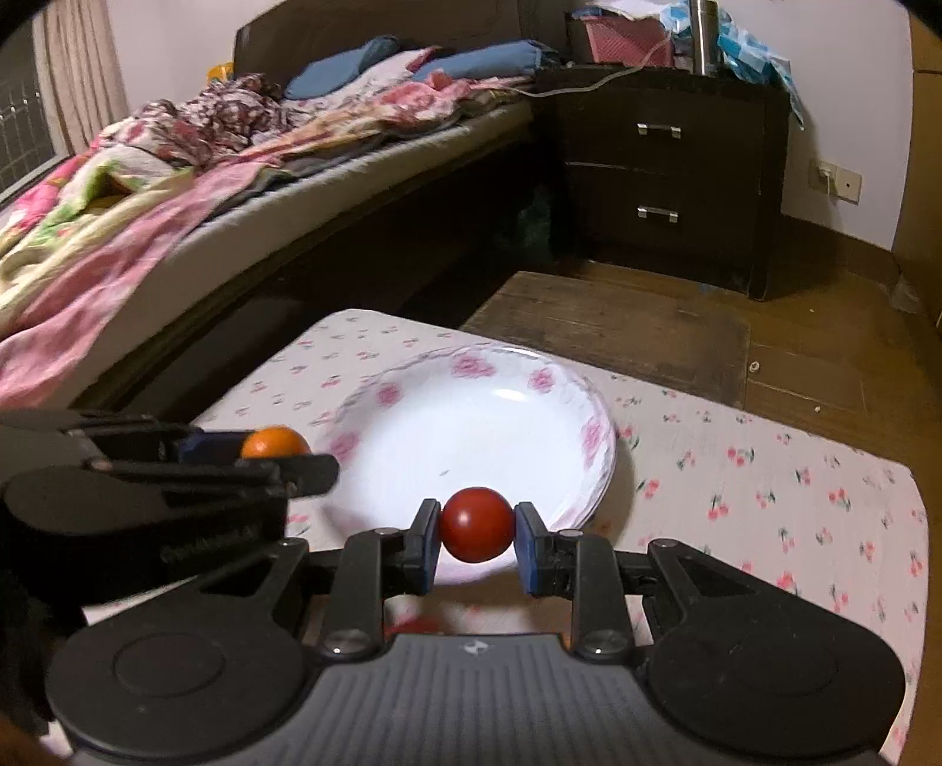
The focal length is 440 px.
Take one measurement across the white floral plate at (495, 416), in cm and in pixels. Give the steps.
Physical size ≈ 18.6 cm
Opposite edges: (319, 442), (616, 433)
Apparent size = √((616 - 319)² + (442 - 433)²) = 297 px
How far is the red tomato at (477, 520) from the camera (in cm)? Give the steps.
Physical size ≈ 2.4 cm
Opposite edges: (477, 487), (477, 562)
Apparent size = 562 - 487 = 75 px
Depth = focal length × physical size / apparent size = 440 × 2.4 / 75 = 14.1 cm
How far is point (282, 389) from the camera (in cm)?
37.4
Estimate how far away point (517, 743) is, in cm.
3.8
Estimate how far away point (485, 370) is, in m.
0.324
